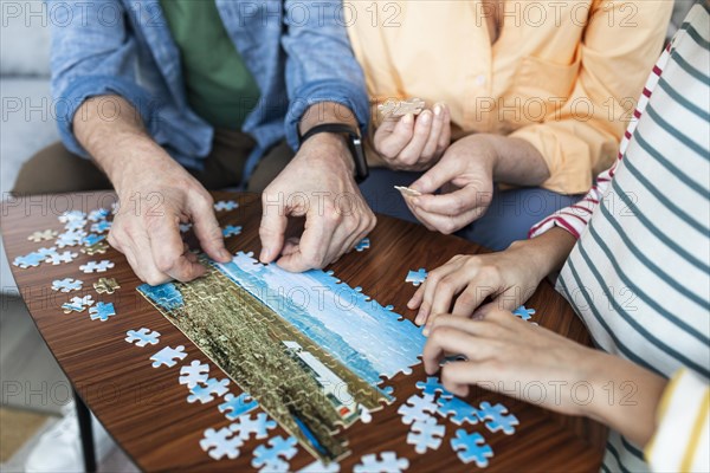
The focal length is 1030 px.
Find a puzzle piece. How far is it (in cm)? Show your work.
Position in the image: (253, 426)
Opposite edges: (230, 427), (276, 425)
Size in pixels = sqrt((276 - 230)^2 + (427 - 425)^2) = 46 px
Physical size: about 3.7 cm
Depth = focal length * physical size / size in pixels = 1030 * 3.7 / 46 = 82.8 cm
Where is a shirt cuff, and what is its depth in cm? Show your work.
Position in the image: (96, 90)
Opposite edges: (57, 112), (152, 97)
Size in pixels = sqrt((152 - 57)^2 + (112 - 97)^2) = 96 px
Physical size: about 11.9 cm
Depth = focal length * physical size / size in pixels = 1030 * 11.9 / 96 = 127.7 cm
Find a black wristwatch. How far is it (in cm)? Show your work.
Position in the image: (352, 146)
Opposite edges: (316, 125), (368, 168)
Size in pixels = sqrt((368 - 316)^2 + (168 - 125)^2) = 67 px
Physical size: about 7.7 cm
Depth = focal length * physical size / size in pixels = 1030 * 7.7 / 67 = 118.4 cm
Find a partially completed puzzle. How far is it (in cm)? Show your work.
Position in the image: (295, 344)
Opposite edges: (143, 285), (392, 399)
Size in pixels = sqrt((392 - 143)^2 + (399 - 285)^2) = 274 px
Physical size: about 24.6 cm
Depth = focal length * physical size / size in pixels = 1030 * 24.6 / 274 = 92.5 cm
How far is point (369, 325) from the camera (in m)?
0.945
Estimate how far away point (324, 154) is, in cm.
112.6
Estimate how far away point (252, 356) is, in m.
0.903
